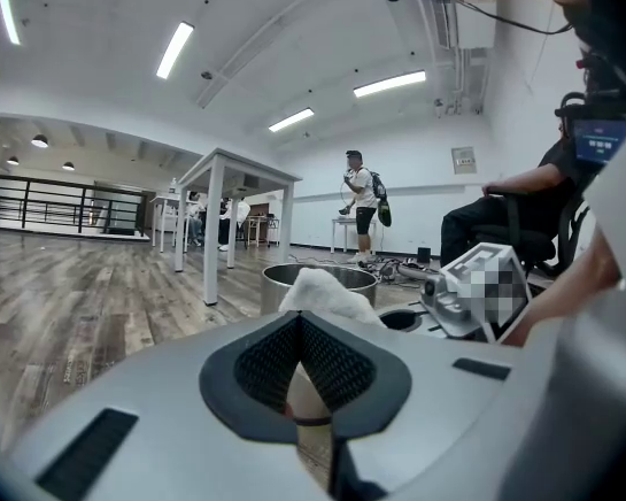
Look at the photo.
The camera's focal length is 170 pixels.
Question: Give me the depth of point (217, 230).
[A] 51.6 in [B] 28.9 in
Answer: B

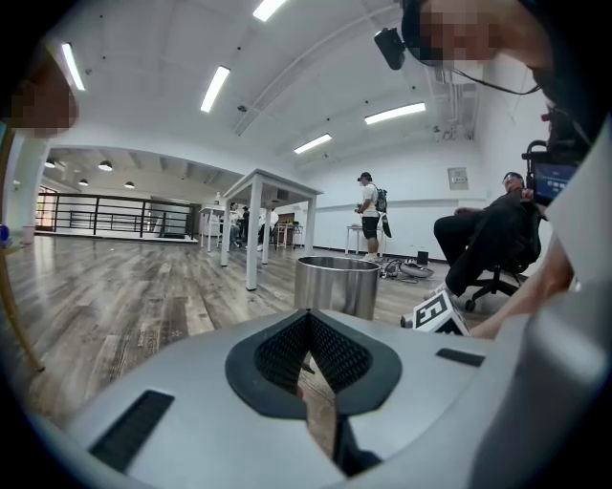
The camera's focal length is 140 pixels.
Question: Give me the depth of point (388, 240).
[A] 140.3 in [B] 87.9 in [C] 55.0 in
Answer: A

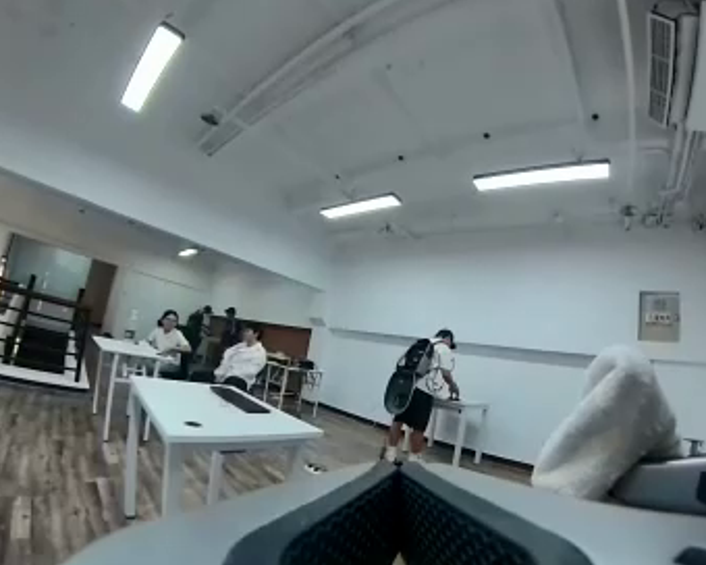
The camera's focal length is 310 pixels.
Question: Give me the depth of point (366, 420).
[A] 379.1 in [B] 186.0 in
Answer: B

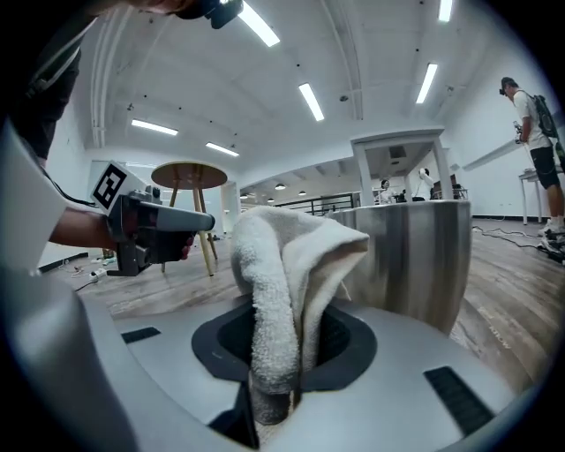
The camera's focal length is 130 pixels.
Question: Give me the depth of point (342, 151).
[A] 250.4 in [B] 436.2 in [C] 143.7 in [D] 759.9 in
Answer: C

